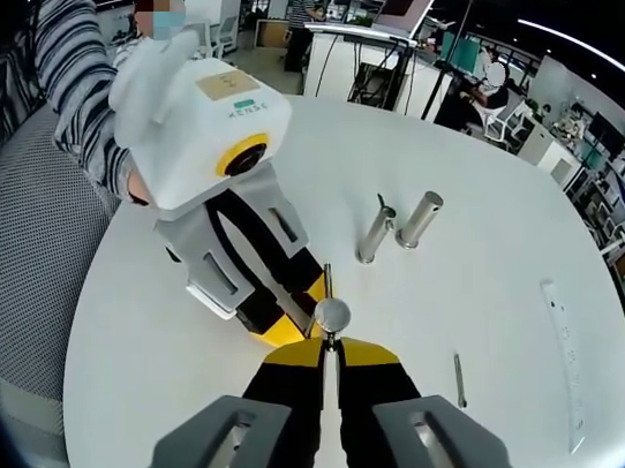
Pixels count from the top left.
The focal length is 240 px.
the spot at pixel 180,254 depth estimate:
115mm.
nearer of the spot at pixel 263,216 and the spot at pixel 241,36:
The spot at pixel 263,216.
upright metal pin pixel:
332,316
